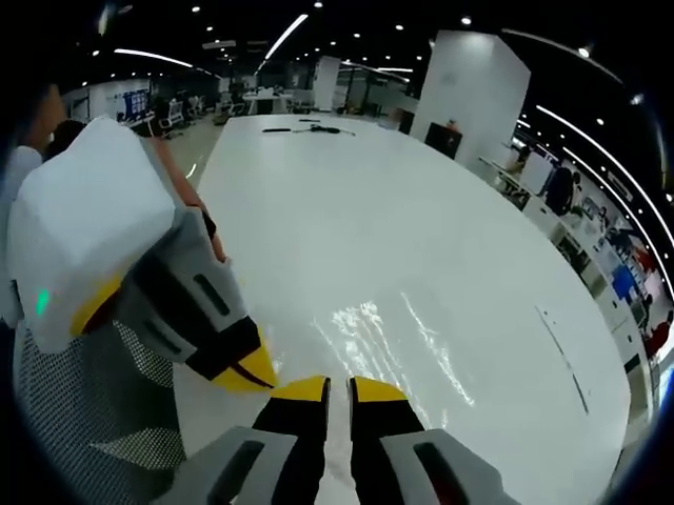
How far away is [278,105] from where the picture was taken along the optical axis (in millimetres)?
3577

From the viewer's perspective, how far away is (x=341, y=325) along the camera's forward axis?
0.238 m

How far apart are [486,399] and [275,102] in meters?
5.128

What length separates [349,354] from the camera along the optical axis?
21.5cm

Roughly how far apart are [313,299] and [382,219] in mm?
228

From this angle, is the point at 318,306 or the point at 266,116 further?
the point at 266,116

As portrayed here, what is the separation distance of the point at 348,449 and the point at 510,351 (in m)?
0.267

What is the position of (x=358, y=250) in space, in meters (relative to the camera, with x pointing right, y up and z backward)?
(0.030, 0.026, -0.329)

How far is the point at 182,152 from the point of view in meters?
2.540

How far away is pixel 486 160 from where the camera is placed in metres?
1.808

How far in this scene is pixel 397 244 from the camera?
1.174ft

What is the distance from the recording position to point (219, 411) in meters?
0.148

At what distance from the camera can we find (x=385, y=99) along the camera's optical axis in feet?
12.830

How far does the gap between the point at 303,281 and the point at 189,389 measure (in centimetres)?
18.5

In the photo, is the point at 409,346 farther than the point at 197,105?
No

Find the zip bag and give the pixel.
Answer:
[404, 337]

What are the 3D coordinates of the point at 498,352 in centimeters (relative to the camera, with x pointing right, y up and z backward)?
(22.7, -12.0, -23.7)

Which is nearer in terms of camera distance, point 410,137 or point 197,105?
point 410,137

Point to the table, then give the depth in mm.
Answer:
(349, 200), 433 mm
